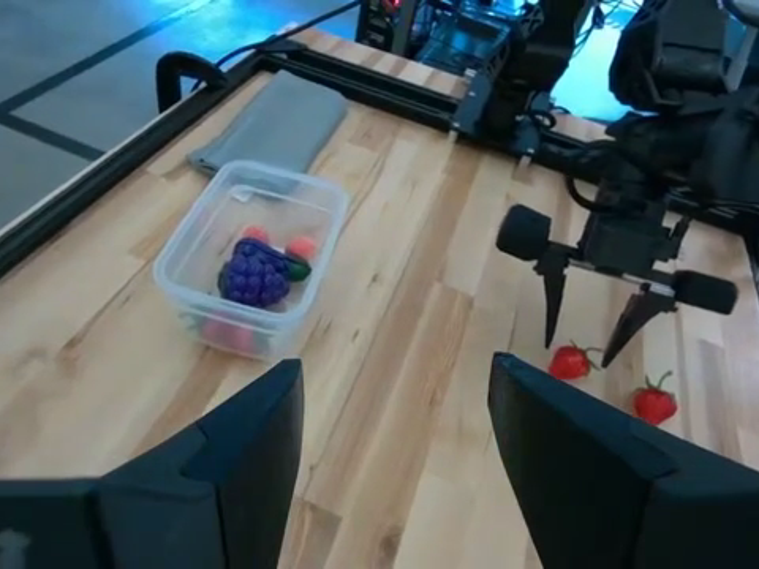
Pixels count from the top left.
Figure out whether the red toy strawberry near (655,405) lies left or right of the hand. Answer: right
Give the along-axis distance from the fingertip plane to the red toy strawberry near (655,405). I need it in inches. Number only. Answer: 11.4
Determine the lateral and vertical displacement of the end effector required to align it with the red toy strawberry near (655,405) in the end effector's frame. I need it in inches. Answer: 10.3 to the right, then 7.6 down
